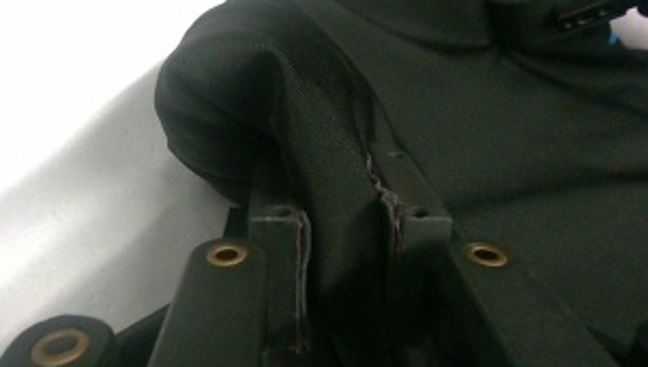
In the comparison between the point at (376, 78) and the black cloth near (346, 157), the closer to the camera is the black cloth near (346, 157).
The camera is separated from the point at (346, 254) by 8cm.
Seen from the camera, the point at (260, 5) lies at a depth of 11cm.
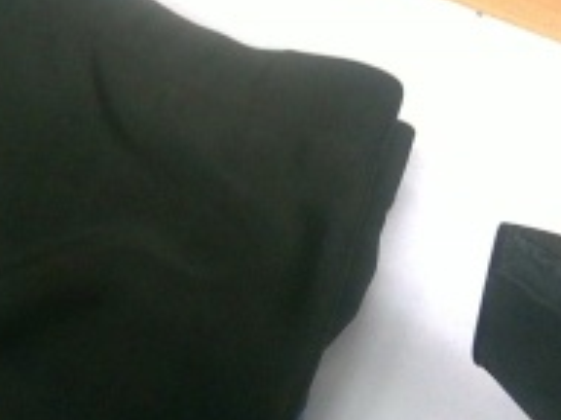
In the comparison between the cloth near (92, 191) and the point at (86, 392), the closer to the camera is the point at (86, 392).
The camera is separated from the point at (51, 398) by 14cm.
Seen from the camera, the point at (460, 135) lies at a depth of 22cm.
